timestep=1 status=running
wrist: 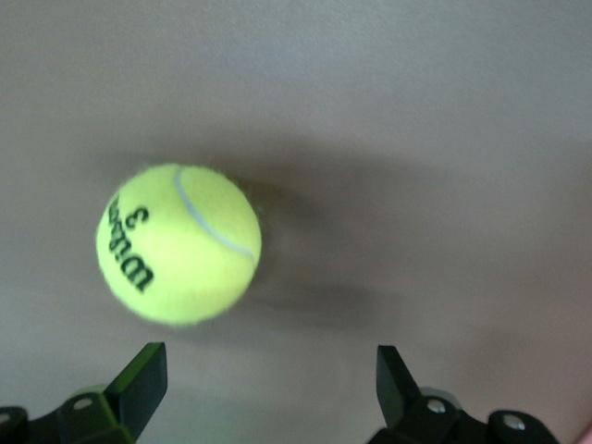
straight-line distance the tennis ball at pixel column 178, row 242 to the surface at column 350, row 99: 10.0cm
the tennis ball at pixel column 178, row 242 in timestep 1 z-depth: 12.2cm
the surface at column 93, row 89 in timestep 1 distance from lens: 16.5cm
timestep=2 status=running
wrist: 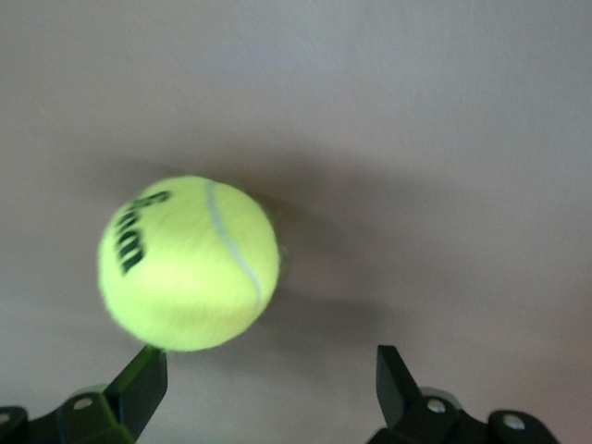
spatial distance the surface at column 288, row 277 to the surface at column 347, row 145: 6.9cm
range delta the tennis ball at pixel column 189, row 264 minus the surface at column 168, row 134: -4.6cm
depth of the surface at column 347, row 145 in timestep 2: 15.7cm
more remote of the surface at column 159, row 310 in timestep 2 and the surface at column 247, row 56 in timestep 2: the surface at column 247, row 56 in timestep 2
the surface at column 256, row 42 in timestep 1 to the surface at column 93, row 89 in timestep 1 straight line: 7.9cm
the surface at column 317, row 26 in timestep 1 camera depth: 15.3cm
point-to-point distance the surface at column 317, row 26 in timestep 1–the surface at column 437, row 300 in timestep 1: 15.4cm
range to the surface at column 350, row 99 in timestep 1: 16.4cm
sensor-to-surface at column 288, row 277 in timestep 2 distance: 17.8cm
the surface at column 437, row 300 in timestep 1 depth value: 20.1cm
